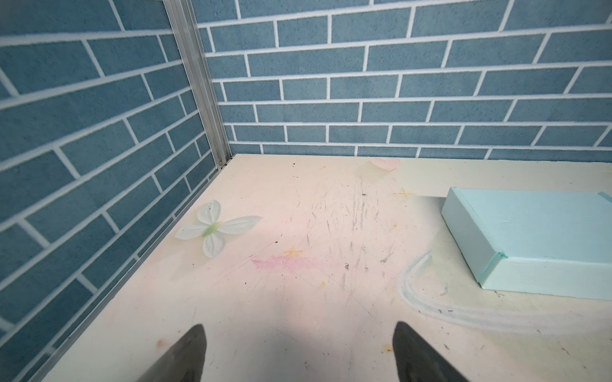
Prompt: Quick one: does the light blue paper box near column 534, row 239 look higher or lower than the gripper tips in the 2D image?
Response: Higher.

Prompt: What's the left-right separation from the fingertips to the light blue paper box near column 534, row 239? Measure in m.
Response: Right by 0.22m.

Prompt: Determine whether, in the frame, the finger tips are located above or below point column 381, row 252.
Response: Below.

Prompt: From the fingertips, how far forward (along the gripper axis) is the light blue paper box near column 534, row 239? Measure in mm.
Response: 102mm.

